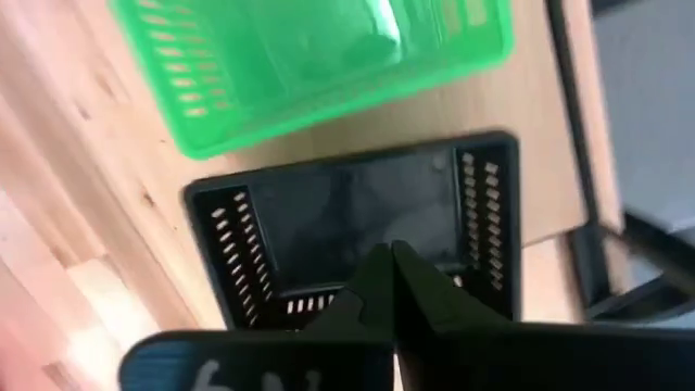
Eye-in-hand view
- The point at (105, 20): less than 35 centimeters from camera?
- yep
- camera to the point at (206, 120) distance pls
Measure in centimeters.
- Somewhere near 17.4 centimeters.
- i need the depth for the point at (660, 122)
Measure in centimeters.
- Approximately 88.9 centimeters.
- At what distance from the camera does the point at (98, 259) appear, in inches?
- Approximately 11.6 inches.
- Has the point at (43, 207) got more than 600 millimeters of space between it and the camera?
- nope
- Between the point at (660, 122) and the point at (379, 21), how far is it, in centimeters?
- About 103.5 centimeters, straight-line.
